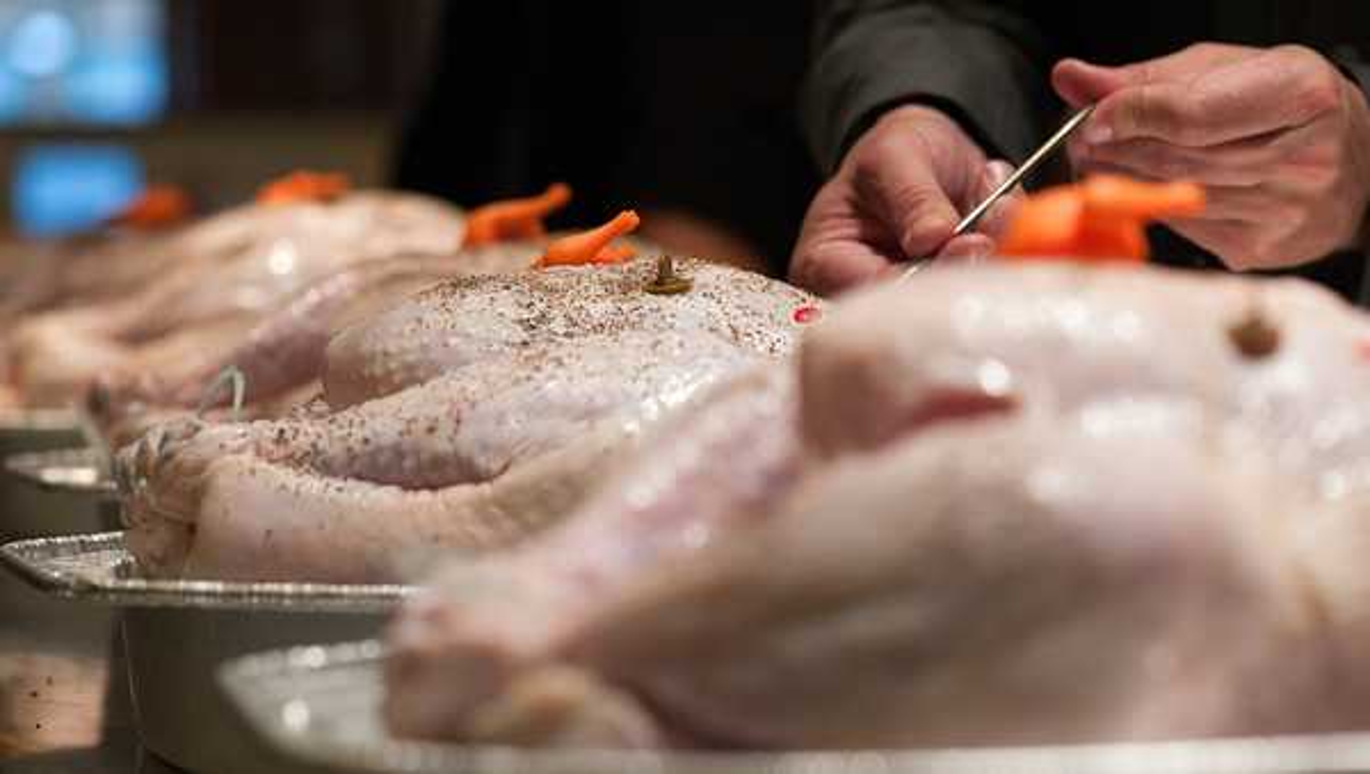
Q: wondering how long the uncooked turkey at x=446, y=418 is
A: 352mm
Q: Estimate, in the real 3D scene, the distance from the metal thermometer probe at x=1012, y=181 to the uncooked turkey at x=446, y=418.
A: 357mm
